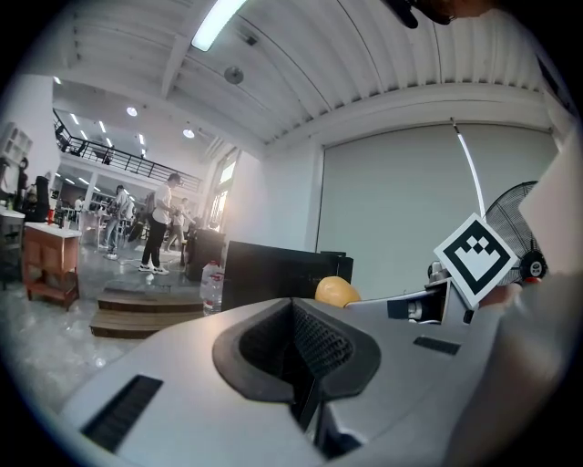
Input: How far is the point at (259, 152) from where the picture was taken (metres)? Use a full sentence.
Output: From the lens, the point at (259, 152) is about 2.44 m away.
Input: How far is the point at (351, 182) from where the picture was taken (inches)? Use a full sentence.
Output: The point at (351, 182) appears at a camera distance of 64 in.
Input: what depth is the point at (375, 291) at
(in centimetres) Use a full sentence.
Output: The distance between the lens and the point at (375, 291) is 123 cm.
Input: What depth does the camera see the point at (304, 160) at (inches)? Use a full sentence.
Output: The distance between the lens and the point at (304, 160) is 74 in.
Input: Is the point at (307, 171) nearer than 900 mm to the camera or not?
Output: nope
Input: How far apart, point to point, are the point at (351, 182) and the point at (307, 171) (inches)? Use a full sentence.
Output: Taking depth into account, the point at (351, 182) and the point at (307, 171) are 24 in apart.
